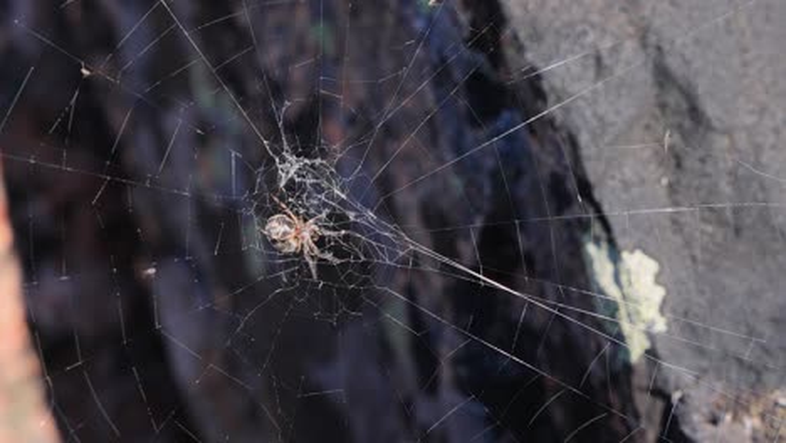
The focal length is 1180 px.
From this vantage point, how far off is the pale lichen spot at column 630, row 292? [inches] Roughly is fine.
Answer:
8 in
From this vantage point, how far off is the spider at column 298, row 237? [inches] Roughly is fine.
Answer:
9 in
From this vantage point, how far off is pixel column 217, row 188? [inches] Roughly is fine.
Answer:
9 in
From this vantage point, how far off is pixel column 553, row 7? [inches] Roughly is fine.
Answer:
8 in
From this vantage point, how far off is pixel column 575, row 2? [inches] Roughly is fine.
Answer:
8 in
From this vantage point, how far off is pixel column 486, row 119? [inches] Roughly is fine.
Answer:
8 in
